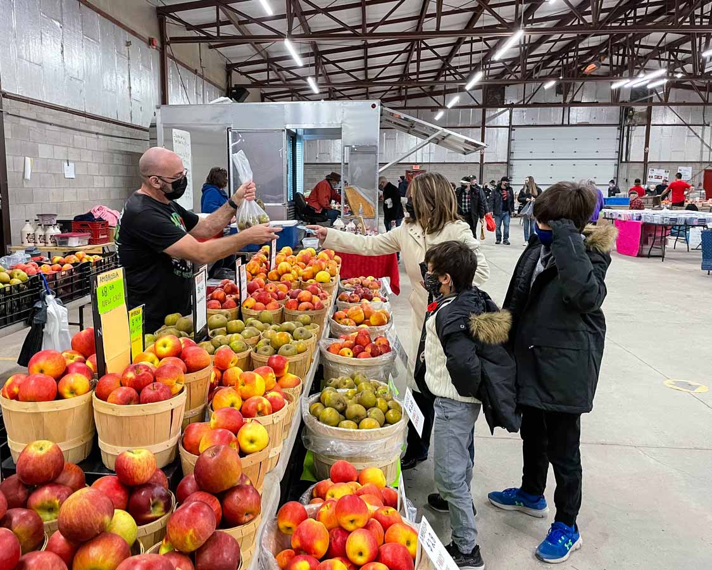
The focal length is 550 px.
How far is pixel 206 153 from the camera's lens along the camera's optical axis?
29.6ft

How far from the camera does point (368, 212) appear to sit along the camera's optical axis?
28.7 ft

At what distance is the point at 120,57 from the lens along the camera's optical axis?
991 centimetres

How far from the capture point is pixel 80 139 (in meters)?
8.55

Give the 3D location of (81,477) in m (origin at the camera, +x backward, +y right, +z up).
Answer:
(-1.26, -0.62, -0.44)

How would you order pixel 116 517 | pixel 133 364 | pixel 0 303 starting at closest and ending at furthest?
pixel 116 517 < pixel 133 364 < pixel 0 303

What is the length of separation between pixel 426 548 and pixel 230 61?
1736 cm

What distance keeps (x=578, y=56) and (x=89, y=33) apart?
1622 centimetres

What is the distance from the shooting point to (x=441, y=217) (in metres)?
2.93

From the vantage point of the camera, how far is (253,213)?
306 cm

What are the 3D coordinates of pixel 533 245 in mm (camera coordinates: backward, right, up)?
(-2441, 784, 175)

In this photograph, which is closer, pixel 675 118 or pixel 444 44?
pixel 444 44

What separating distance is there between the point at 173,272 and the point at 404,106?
22.8 m

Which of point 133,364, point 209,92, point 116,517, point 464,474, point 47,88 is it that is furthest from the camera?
point 209,92

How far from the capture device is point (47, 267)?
4.34 m

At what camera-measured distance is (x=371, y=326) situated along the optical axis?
360 centimetres

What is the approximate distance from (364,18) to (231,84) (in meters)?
6.13

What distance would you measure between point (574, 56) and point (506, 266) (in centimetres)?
1168

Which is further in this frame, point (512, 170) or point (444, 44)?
point (512, 170)

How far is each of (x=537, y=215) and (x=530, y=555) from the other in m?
1.53

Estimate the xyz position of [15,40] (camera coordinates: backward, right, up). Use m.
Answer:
(-6.85, -4.22, 3.03)

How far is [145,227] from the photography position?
253 cm
